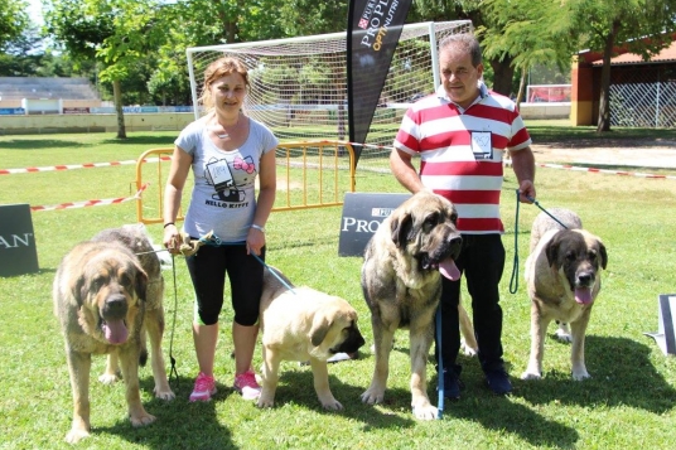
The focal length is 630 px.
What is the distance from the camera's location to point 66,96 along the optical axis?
199 ft

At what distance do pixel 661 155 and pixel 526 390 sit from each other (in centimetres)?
1893

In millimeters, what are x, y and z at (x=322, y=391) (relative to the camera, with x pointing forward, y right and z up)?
(4148, -103, -1085)

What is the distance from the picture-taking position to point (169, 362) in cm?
502

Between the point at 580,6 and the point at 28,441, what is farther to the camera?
the point at 580,6

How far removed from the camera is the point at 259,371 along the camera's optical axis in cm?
481

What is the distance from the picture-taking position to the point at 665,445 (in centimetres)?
366

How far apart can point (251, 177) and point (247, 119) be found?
1.28ft

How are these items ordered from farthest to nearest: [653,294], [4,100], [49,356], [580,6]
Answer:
[4,100] → [580,6] → [653,294] → [49,356]

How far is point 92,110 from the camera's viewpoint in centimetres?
4396

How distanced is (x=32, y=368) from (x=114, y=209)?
7.30 metres

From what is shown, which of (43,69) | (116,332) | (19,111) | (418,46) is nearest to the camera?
(116,332)

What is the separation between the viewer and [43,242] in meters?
9.14

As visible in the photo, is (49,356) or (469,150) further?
(49,356)

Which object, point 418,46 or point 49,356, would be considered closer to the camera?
point 49,356

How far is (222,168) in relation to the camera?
3865 mm

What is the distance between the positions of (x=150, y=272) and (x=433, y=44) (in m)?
8.87

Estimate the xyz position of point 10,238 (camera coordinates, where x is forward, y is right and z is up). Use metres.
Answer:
(7.28, -3.80, -0.16)

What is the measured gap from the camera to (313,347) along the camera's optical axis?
378 cm

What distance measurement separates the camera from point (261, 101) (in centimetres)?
1560

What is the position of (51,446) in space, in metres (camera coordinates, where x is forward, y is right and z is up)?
(3.60, -1.64, -1.27)

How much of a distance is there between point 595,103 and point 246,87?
39.5 m

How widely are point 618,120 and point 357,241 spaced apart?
111 feet
